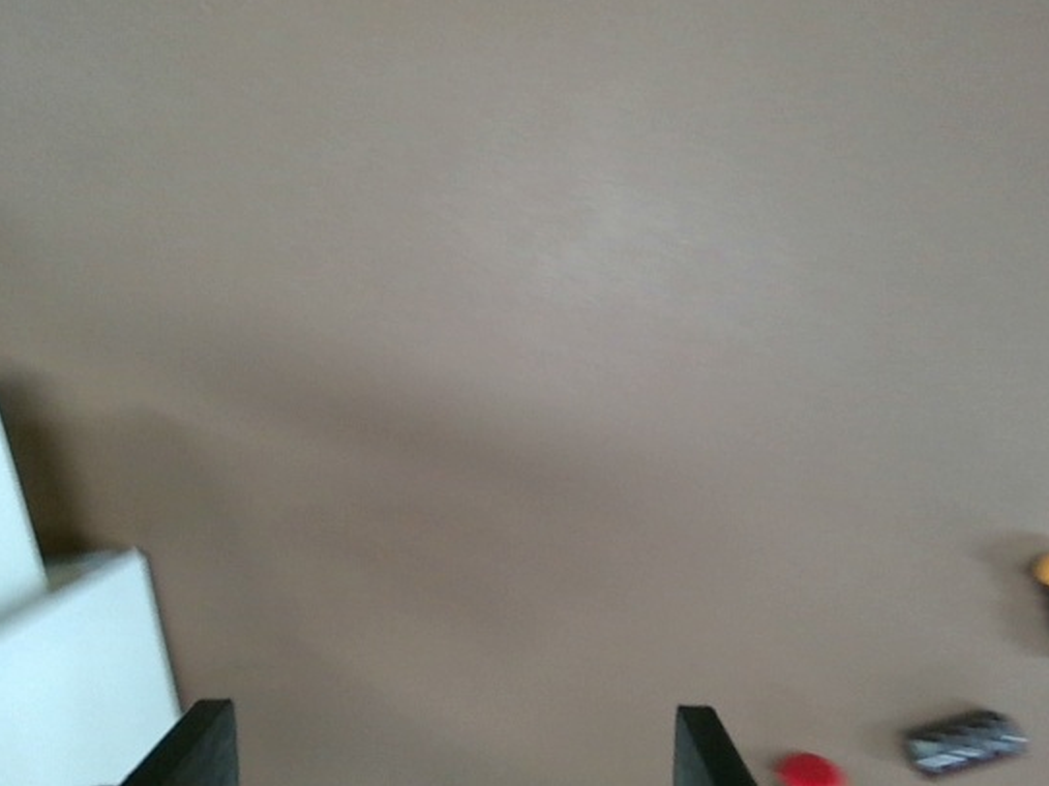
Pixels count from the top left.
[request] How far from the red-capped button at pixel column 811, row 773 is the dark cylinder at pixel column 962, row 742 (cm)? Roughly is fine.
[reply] 10 centimetres
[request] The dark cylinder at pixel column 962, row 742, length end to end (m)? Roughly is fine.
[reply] 0.07 metres
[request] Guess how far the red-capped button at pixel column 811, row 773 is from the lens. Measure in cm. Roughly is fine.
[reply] 49 centimetres
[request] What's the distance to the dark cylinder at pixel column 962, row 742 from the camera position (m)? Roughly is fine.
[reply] 0.48 metres
